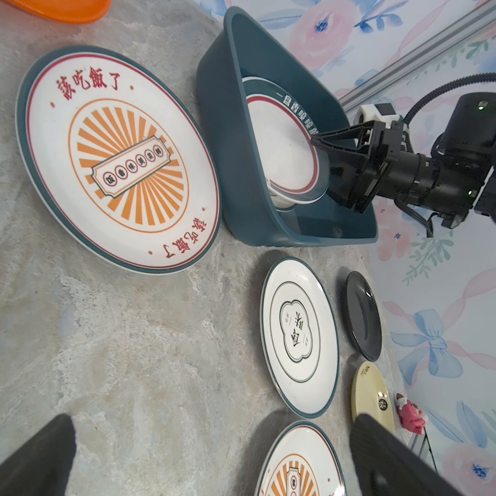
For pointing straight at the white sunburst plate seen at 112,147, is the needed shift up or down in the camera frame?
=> up
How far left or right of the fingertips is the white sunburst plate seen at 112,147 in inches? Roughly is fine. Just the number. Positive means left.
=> 3
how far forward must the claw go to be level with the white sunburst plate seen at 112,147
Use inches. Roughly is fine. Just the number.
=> 8
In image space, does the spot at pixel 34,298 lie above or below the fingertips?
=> above
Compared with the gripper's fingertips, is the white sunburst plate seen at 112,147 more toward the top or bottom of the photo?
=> top
